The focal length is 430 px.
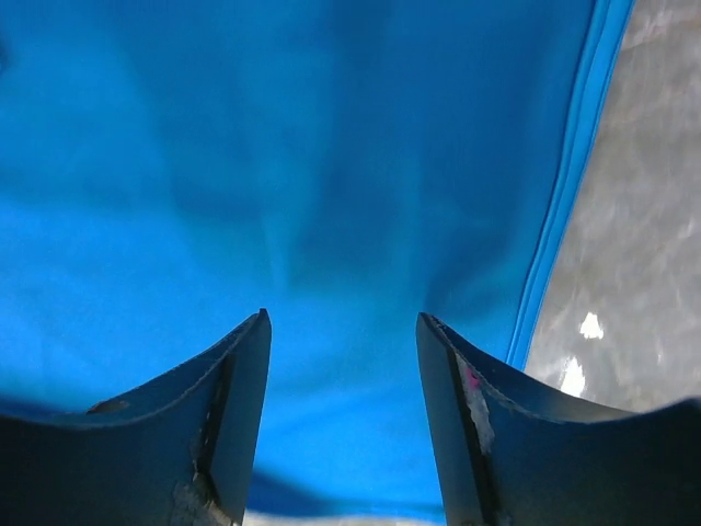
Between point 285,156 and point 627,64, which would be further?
point 285,156

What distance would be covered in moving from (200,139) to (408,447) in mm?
174

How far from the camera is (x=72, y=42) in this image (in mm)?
121

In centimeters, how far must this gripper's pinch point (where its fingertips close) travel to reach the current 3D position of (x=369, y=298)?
1.8

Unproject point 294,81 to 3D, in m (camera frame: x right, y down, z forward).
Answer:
(-0.015, -0.051, 0.119)

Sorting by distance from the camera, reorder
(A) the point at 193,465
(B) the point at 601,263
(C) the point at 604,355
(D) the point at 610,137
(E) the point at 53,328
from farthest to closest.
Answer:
(E) the point at 53,328 > (C) the point at 604,355 > (B) the point at 601,263 > (D) the point at 610,137 > (A) the point at 193,465

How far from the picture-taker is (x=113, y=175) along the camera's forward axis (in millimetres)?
146

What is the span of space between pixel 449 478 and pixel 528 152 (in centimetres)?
9.0

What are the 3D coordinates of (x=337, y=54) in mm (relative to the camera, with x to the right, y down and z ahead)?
(-3, -56, 113)

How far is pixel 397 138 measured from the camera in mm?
125

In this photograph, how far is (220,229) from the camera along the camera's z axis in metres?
0.153

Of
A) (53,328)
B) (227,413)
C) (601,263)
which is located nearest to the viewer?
(227,413)

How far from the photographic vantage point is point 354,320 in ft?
0.559

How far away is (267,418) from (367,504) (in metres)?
0.095

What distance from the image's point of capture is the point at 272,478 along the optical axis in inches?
10.09

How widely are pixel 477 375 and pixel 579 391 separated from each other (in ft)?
0.375

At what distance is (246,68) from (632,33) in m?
0.098

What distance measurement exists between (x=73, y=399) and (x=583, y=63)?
0.277m

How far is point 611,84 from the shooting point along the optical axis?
4.29 inches

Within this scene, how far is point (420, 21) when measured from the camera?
10.6cm

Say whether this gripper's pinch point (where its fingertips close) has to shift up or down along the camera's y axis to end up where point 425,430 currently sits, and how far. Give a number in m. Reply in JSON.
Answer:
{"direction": "down", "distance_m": 0.060}

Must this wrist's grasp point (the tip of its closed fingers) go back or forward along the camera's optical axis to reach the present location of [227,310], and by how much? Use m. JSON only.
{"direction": "forward", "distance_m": 0.028}

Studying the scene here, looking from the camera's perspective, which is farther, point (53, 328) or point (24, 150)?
point (53, 328)

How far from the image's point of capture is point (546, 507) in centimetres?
6.0

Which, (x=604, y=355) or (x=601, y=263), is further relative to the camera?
(x=604, y=355)

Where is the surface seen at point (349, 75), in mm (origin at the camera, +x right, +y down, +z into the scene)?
(0, -51, 116)

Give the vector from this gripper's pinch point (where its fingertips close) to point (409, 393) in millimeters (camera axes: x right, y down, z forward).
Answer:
(29, 38, 44)
